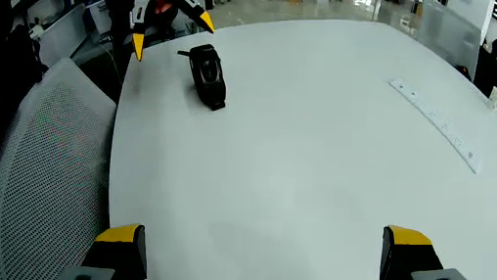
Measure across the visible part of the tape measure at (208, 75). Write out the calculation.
Actual span ≈ 4.9 cm
Opposite edges: (195, 82), (222, 69)
Span in the image = sqrt((222 - 195)^2 + (82 - 69)^2) = 30 px
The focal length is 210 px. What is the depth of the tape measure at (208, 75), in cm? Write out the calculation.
Depth = focal length * actual span / span in the image = 210 * 4.9 / 30 = 34.3 cm
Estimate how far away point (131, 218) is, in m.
0.192
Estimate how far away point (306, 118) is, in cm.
31.0
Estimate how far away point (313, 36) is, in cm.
53.6
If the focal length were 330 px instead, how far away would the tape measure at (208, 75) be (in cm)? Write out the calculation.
Depth = focal length * actual span / span in the image = 330 * 4.9 / 30 = 53.9 cm
